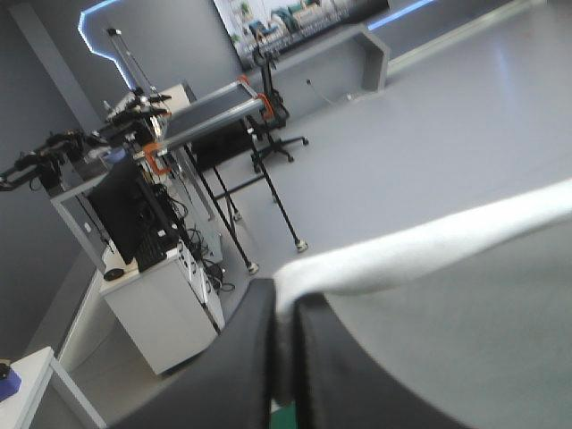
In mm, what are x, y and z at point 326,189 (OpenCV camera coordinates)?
(358, -21, 3567)

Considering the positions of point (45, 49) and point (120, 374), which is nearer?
point (120, 374)

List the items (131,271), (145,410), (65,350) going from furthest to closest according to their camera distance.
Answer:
(65,350) → (131,271) → (145,410)

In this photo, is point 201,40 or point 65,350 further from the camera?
point 201,40

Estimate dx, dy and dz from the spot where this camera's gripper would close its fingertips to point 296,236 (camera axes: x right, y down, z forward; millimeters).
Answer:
(91, 264, 2839)

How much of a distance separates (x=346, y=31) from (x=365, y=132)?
63.34 inches

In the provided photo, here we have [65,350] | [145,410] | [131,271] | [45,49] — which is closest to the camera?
[145,410]

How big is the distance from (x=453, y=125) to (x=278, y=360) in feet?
12.702

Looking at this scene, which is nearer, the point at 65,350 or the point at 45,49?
the point at 65,350

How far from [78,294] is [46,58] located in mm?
2459

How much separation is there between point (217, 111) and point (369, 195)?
4.124 feet

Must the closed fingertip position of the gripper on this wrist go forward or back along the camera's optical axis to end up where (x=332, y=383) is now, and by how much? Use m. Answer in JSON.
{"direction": "back", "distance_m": 0.050}

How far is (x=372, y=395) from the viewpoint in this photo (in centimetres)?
6.6

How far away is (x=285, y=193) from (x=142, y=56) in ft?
7.836

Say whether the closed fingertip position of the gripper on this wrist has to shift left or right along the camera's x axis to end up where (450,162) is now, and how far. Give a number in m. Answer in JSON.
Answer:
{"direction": "right", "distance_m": 1.181}

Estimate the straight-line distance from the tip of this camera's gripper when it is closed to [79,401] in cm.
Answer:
213.6

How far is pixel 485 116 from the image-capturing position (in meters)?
3.551

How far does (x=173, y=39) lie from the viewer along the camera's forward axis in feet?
16.054

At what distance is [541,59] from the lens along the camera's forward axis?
13.574ft

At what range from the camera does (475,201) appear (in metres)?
2.603

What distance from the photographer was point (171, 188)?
291.4 cm

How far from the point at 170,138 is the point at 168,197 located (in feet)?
1.730

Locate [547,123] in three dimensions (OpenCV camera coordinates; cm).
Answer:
(181.4, -47.1, 306.0)

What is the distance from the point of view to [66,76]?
466.6 centimetres

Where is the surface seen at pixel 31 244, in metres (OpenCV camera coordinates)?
(-2.031, 0.422, 3.619)

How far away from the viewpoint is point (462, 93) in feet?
13.823

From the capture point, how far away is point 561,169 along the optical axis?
100.15 inches
